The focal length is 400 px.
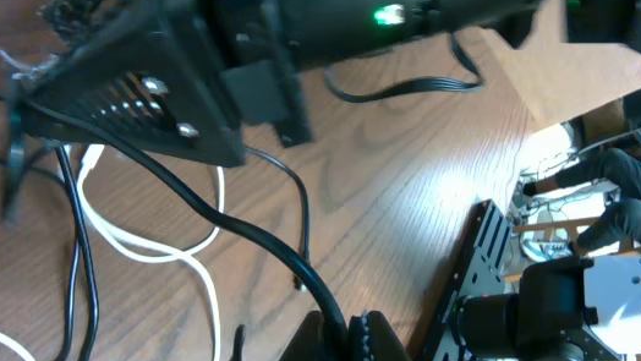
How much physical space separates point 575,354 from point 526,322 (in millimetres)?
42

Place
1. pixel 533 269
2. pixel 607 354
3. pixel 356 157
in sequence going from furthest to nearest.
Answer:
pixel 356 157 → pixel 533 269 → pixel 607 354

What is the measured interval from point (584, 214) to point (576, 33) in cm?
254.9

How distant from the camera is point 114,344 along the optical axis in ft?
0.823

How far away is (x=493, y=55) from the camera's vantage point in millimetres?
796

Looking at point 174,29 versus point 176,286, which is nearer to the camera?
point 174,29

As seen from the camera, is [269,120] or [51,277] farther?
[51,277]

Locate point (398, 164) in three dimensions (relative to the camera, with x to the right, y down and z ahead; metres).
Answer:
(0.096, -0.019, 0.484)

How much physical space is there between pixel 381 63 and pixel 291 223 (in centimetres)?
28.1

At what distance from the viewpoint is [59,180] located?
26.3 cm

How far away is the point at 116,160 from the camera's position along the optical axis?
288mm

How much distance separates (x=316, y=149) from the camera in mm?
409

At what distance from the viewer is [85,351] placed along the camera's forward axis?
0.241m

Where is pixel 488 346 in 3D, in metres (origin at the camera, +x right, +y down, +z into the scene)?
(0.166, 0.164, 0.375)

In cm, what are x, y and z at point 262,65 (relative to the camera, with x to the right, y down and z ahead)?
(-1.8, -3.6, 12.6)

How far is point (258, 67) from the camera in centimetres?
12.7

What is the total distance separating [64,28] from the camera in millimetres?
185

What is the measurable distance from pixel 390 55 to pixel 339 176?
0.232 meters

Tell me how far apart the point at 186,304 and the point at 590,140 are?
136.59 inches

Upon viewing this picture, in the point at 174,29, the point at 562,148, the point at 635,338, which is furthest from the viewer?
the point at 562,148

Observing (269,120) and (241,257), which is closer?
(269,120)

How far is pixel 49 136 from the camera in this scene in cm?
15.9

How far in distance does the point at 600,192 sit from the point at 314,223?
7.286 feet
